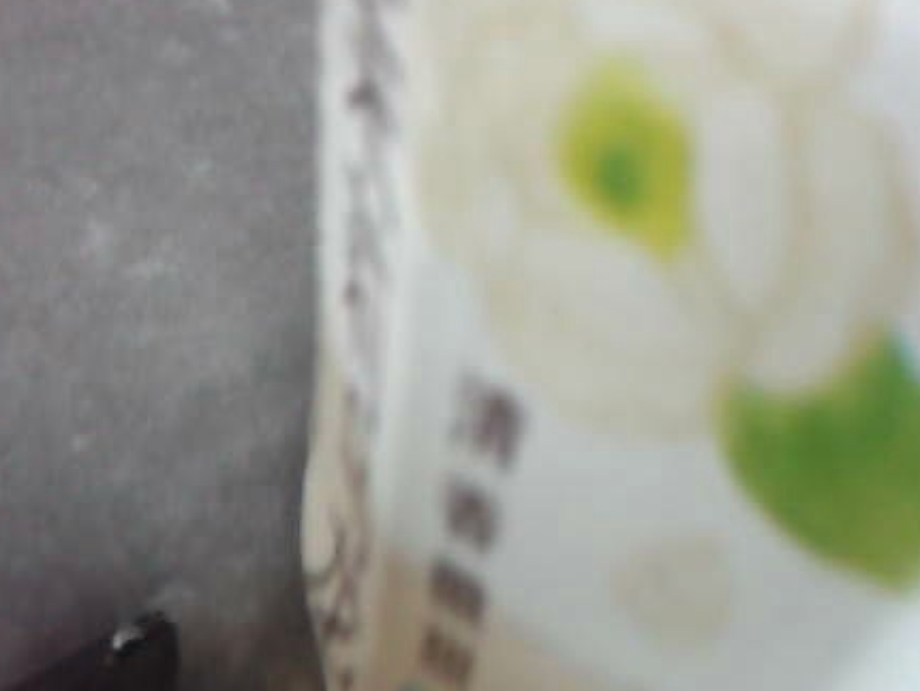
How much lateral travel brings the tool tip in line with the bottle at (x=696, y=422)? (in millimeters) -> 17 mm to the right
